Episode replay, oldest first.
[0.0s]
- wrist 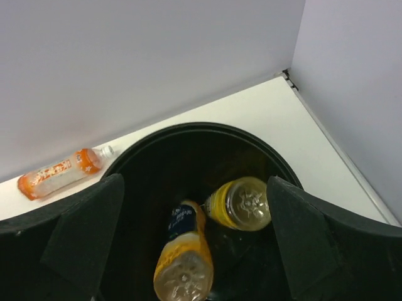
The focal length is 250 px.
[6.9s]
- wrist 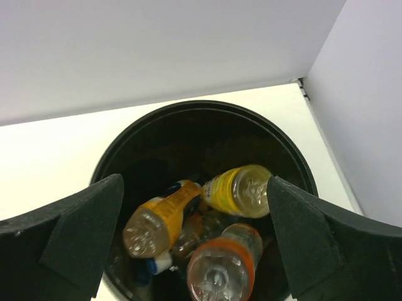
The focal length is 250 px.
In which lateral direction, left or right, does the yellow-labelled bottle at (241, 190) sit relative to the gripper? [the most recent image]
I'm going with right.

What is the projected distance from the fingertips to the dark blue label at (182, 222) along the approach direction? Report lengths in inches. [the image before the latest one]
Roughly 2.6 inches.

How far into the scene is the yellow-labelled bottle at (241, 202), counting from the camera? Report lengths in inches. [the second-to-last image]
The yellow-labelled bottle at (241, 202) sits about 12.1 inches away.

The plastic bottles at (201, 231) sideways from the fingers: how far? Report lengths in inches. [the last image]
Roughly 0.2 inches to the right for the plastic bottles at (201, 231).

